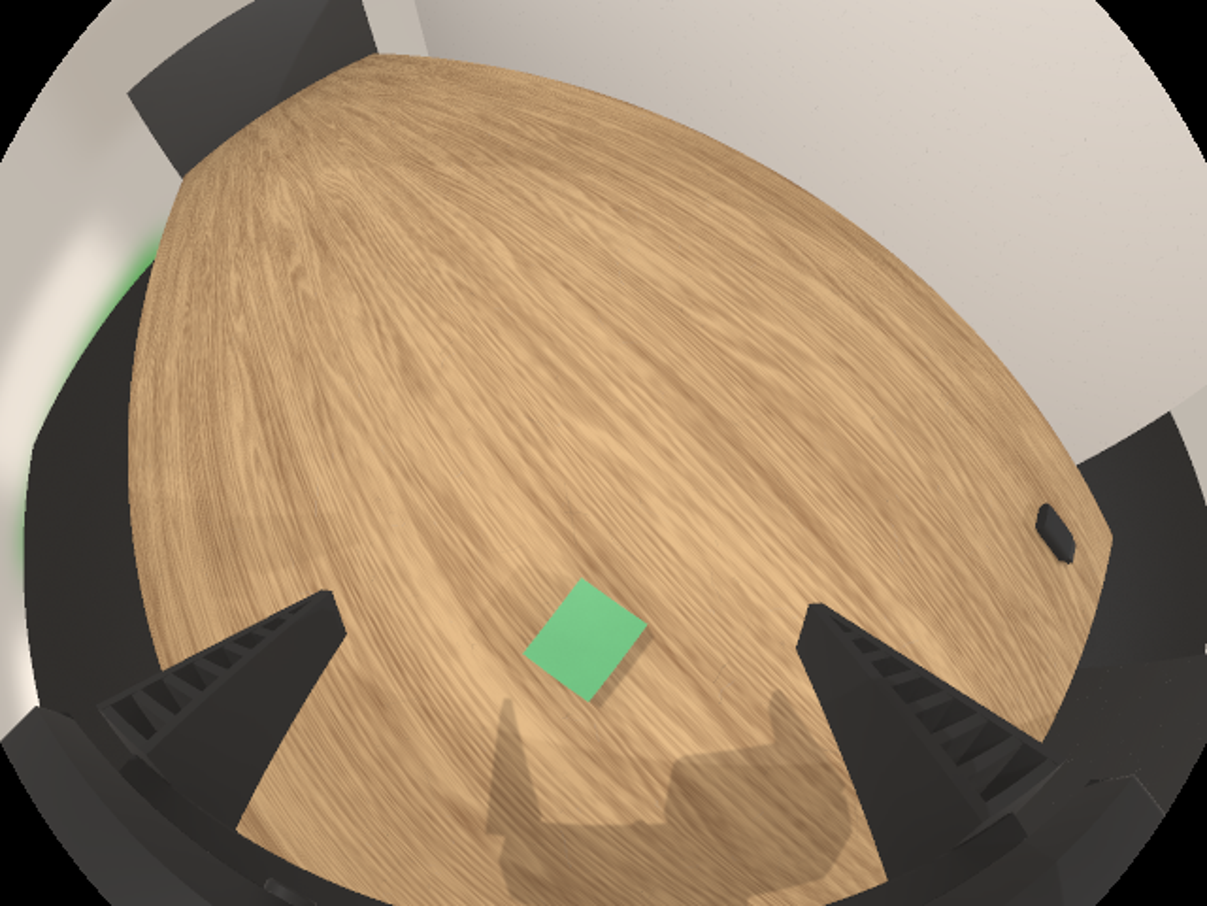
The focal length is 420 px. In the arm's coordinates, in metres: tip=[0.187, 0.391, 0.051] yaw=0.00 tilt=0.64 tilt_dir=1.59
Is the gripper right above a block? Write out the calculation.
Block: at (585, 640)
Spot straight below the gripper: (584, 624)
Offset right in the picture ≈ 0.001 m
Offset up in the picture ≈ -0.006 m
Picture right, in the arm's axes = (cos(yaw), sin(yaw)) = (cos(0.00), sin(0.00)) = (1.000, 0.000)
Picture up, in the arm's axes = (-sin(yaw), cos(yaw)) = (0.000, 1.000)
Move = offset right × picture right + offset up × picture up = 0.001 × (1.000, 0.000) + (-0.006) × (0.000, 1.000) = (0.001, -0.006) m
Target = tip + move = (0.187, 0.391) + (0.001, -0.006) = (0.188, 0.385) m
Length of the move = √(0.001² + (-0.006)²) = 0.006 m
Lined up (within 0.02 m)? 0.006 < 0.02, so yes
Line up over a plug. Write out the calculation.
Plug: at (1055, 533)
Spot straight below the gripper: (584, 624)
Offset right in the picture ≈ 0.306 m
Offset up in the picture ≈ 0.015 m
Picture right, in the arm's axes = (cos(yaw), sin(yaw)) = (cos(0.00), sin(0.00)) = (1.000, 0.000)
Picture up, in the arm's axes = (-sin(yaw), cos(yaw)) = (0.000, 1.000)
Move = offset right × picture right + offset up × picture up = 0.306 × (1.000, 0.000) + 0.015 × (0.000, 1.000) = (0.306, 0.015) m
Target = tip + move = (0.187, 0.391) + (0.306, 0.015) = (0.493, 0.406) m
Length of the move = √(0.306² + 0.015²) = 0.306 m
Lined up to begin with (within 0.02 m)? 0.306 ≥ 0.02, so no
